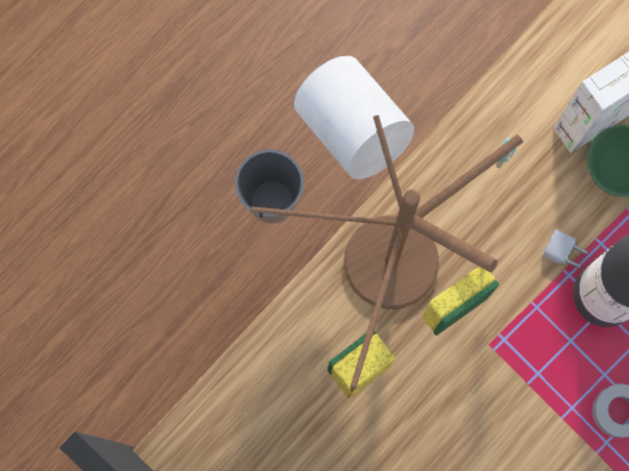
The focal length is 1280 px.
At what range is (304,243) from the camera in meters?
2.424

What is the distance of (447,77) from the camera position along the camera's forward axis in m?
2.489

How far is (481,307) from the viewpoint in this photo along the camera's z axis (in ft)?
4.874

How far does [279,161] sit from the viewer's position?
4.154 feet

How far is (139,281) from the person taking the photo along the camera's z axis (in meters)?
2.410

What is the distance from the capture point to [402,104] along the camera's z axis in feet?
8.130

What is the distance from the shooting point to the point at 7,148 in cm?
246.2

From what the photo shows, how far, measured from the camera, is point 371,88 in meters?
1.282
